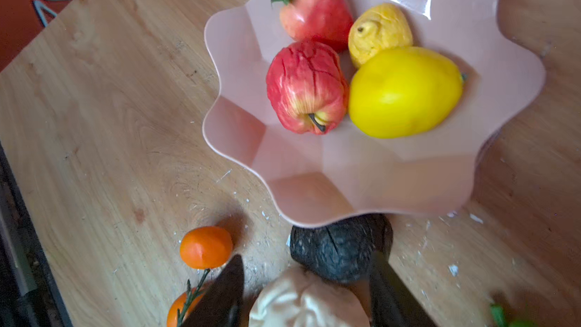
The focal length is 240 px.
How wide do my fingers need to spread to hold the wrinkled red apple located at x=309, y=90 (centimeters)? Side to side, the width of the wrinkled red apple located at x=309, y=90 is about 6.1 cm.
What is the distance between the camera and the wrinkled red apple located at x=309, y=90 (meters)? The camera sees the wrinkled red apple located at x=309, y=90 at a depth of 0.174 m.
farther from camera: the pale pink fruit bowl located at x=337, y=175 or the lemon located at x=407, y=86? Between the pale pink fruit bowl located at x=337, y=175 and the lemon located at x=407, y=86, the one lying at greater depth is the pale pink fruit bowl.
